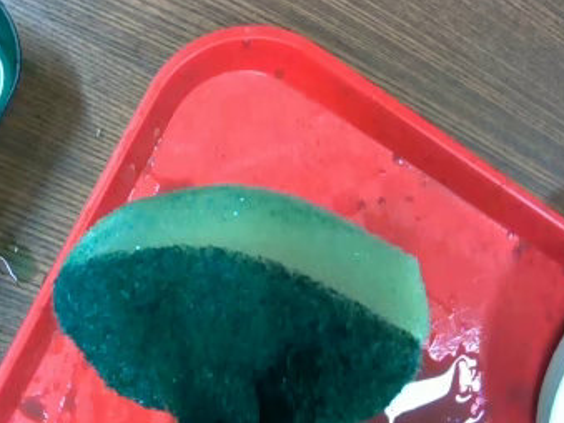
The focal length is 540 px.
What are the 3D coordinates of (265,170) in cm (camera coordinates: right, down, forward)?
(-0.8, -1.7, 23.2)

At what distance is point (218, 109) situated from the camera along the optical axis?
0.735 ft

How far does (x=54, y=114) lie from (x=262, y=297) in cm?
16.8

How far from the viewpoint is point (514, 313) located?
0.916 ft

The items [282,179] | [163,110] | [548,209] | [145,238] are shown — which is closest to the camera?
[145,238]

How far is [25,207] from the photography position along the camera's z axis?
0.206 m

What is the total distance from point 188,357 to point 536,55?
0.257 metres

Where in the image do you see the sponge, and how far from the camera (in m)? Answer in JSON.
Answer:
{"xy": [240, 310], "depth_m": 0.073}

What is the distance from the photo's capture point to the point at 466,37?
26.1cm

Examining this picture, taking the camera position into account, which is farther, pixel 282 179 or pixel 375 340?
pixel 282 179

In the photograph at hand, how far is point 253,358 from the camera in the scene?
0.252 feet

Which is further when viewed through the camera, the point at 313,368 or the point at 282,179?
the point at 282,179

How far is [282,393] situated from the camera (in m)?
0.080

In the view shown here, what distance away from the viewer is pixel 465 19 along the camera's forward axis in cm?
26.0

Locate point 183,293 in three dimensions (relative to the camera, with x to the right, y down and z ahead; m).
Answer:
(-0.014, 0.011, 0.073)

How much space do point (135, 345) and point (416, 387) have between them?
0.216 meters

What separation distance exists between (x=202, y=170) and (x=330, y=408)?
0.506ft

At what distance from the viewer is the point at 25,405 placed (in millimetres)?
209
